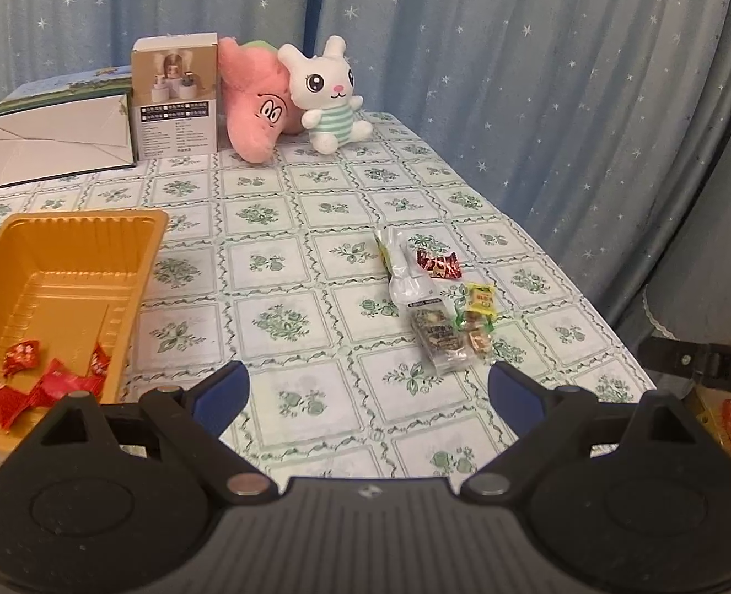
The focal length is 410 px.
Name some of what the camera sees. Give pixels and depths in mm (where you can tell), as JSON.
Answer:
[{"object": "clear nut bar", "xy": [439, 340]}, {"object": "silver packet", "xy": [401, 271], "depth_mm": 434}, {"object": "dark red packet", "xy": [439, 264], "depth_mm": 462}, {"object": "yellow candy", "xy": [480, 299], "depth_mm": 434}, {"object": "orange plastic tray", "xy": [122, 304]}, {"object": "white rabbit", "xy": [328, 92], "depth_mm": 575}]

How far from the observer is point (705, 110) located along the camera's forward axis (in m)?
0.778

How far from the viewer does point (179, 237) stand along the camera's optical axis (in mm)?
443

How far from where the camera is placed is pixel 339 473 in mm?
290

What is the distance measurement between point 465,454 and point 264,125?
1.726ft

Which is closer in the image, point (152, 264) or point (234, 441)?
point (234, 441)

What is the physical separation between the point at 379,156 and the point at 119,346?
527mm

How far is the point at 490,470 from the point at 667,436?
47 millimetres

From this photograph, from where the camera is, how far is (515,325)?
426 millimetres

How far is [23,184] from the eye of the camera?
46.9 centimetres

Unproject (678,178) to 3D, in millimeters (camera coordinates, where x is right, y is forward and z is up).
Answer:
(961, 951, 341)

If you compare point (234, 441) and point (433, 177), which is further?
point (433, 177)

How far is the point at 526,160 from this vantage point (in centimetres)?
99.8

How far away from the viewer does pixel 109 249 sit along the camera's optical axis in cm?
37.4

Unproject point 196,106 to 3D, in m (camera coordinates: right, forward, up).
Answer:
(-0.258, 0.538, 0.284)

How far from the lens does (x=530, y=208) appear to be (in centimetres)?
115.6

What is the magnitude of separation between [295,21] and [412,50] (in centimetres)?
27.2

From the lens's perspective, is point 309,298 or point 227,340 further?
point 309,298
